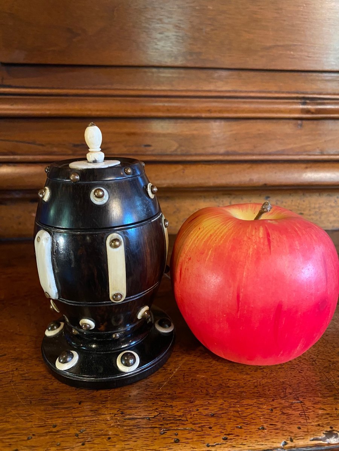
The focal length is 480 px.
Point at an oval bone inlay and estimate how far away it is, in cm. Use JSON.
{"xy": [116, 267], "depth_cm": 23.3}
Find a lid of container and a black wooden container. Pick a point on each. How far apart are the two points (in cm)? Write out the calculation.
Lid of container: pixel (96, 191), depth ≈ 22.8 cm
Black wooden container: pixel (101, 270), depth ≈ 23.3 cm
Difference across the image ≈ 3.8 cm
Depth difference = 23.3 - 22.8 = 0.5 cm
Distance = sqrt(difference across the image^2 + depth difference^2) = sqrt(3.8^2 + 0.5^2) = 3.8 cm
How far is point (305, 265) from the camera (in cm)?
22.9
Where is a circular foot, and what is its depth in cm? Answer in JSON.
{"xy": [111, 361], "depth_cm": 25.1}
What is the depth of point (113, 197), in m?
0.23
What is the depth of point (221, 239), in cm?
23.8
